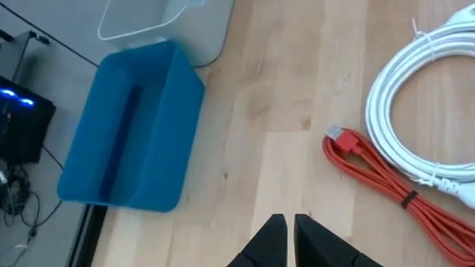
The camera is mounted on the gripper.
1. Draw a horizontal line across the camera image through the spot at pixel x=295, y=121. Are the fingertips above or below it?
Below
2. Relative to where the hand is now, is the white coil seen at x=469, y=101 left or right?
Right
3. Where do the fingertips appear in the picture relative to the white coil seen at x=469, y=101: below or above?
Below
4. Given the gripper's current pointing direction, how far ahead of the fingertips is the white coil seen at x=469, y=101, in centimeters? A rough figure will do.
16 cm
